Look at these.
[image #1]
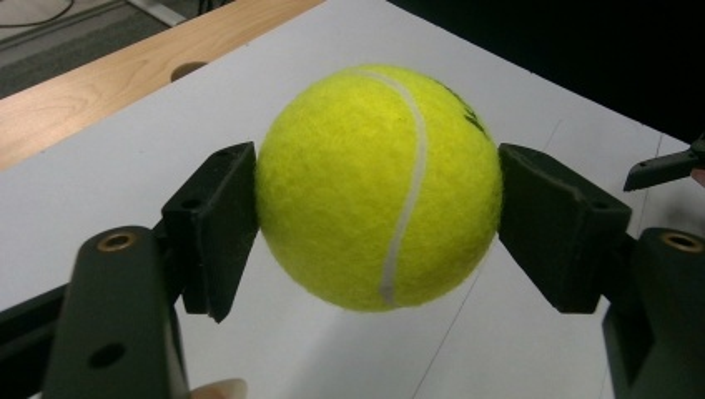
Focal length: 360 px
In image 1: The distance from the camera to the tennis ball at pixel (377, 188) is 6.6 centimetres.
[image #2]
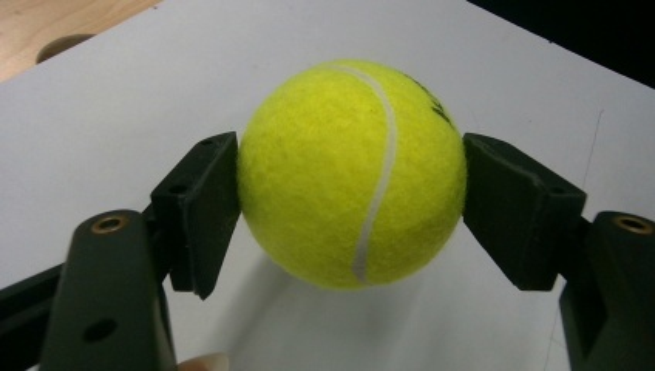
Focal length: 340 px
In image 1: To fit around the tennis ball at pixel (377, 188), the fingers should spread 5.5 centimetres.
